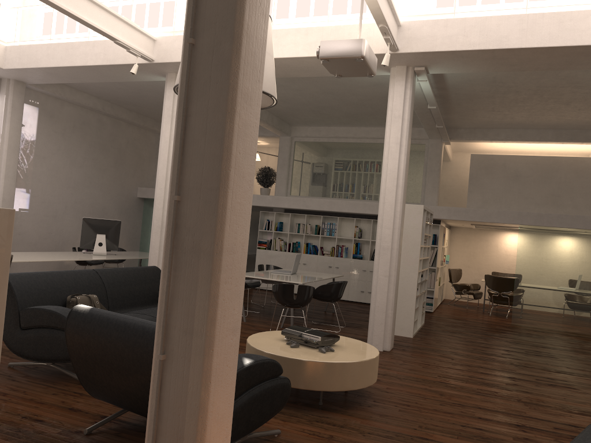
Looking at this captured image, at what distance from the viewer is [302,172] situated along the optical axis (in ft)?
54.4

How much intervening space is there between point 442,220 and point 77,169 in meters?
10.6

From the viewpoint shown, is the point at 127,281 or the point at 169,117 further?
the point at 169,117

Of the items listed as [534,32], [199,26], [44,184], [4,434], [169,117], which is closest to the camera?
[199,26]

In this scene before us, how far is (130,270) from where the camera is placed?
26.8 feet

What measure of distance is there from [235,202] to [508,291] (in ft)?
43.9

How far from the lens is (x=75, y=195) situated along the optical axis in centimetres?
1496

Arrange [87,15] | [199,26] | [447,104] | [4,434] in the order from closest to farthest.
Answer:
[199,26] < [4,434] < [87,15] < [447,104]

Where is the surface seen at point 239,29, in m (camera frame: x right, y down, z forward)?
(-0.33, -1.13, 3.02)

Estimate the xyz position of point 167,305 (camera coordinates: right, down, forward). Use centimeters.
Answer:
(-76, 50, 304)

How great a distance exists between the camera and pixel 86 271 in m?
7.32

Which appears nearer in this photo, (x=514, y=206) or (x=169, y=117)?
(x=169, y=117)

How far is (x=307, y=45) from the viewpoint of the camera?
8899 mm

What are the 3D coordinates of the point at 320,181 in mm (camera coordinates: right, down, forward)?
(802, -1282, 16352)

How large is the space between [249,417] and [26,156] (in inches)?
459

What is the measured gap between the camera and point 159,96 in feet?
46.3

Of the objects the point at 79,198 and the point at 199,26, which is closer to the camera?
the point at 199,26

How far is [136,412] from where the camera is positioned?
425 cm

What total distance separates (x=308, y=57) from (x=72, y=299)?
5.48 metres

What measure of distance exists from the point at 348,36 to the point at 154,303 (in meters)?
5.50

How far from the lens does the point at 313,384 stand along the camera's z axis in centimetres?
548

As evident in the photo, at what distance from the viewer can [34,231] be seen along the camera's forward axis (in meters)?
13.7

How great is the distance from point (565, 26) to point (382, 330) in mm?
5522
